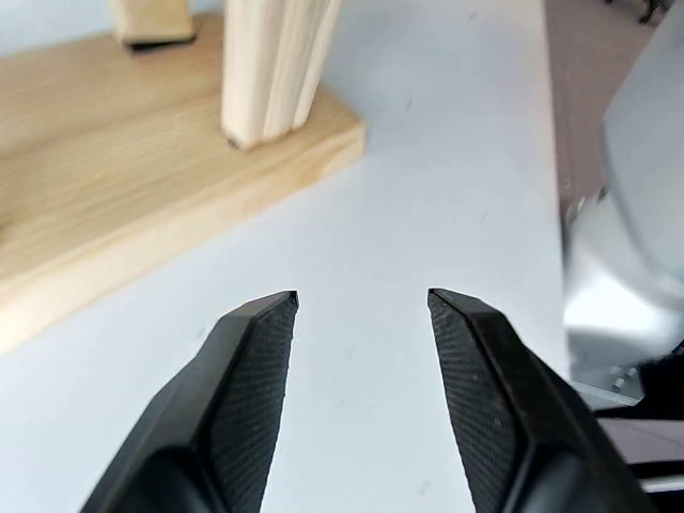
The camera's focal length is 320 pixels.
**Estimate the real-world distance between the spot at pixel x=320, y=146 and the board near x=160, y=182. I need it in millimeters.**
85 mm

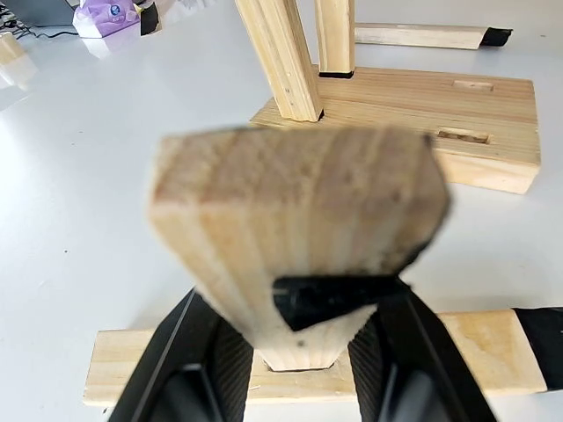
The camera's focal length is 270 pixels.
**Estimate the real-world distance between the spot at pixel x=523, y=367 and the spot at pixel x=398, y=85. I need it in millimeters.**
246 mm

